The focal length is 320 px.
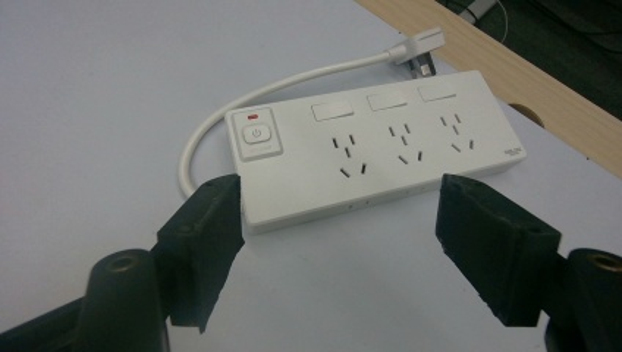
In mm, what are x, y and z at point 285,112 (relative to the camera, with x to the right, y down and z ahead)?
(-18, -45, 228)

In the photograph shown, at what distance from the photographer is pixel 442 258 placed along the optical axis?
225 mm

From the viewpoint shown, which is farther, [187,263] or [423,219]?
[423,219]

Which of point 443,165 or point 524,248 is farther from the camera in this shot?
point 443,165

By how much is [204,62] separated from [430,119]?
190 millimetres

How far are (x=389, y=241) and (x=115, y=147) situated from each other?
209 mm

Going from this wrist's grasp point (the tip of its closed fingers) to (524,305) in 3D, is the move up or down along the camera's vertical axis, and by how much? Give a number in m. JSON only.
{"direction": "down", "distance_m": 0.022}

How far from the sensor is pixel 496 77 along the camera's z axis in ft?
1.07

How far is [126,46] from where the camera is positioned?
0.875 ft

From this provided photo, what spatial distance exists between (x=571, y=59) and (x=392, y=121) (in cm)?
156.3

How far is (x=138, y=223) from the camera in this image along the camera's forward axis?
0.693 ft

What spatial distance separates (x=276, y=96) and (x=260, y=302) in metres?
0.16

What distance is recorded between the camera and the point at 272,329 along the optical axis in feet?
0.64

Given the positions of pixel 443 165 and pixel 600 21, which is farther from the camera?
pixel 600 21

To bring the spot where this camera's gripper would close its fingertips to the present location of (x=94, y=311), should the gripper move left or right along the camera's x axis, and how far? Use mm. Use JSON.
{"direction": "left", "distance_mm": 45}

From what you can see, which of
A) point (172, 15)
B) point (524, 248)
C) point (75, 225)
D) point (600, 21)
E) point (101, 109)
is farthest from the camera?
point (600, 21)

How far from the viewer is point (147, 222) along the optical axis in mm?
212

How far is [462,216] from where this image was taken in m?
0.09

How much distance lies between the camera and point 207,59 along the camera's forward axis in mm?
270

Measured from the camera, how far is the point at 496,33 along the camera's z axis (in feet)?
4.37

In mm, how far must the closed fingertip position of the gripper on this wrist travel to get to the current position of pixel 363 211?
125

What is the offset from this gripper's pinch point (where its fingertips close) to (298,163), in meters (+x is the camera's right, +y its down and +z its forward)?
(-0.017, -0.015, 0.102)

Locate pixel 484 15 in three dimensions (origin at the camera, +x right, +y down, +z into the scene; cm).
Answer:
(75.5, -69.4, 137.0)

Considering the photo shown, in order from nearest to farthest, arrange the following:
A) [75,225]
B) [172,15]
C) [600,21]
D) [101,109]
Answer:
[75,225] < [101,109] < [172,15] < [600,21]

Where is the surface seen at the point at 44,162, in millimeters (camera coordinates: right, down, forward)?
(-185, -9, 221)

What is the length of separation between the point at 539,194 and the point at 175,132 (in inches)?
11.41

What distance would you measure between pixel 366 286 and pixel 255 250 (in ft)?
0.25
